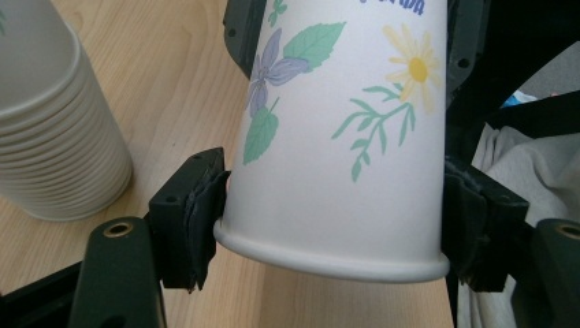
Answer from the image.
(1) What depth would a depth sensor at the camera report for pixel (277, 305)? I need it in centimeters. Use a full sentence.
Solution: Pixel (277, 305) appears at a camera distance of 19.0 centimeters.
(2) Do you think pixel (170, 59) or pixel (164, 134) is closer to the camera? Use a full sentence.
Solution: Out of pixel (170, 59) and pixel (164, 134), closest to the camera is pixel (164, 134).
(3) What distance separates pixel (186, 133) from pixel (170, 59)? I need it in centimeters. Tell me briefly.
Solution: Straight-line distance, pixel (186, 133) to pixel (170, 59): 8.7 centimeters.
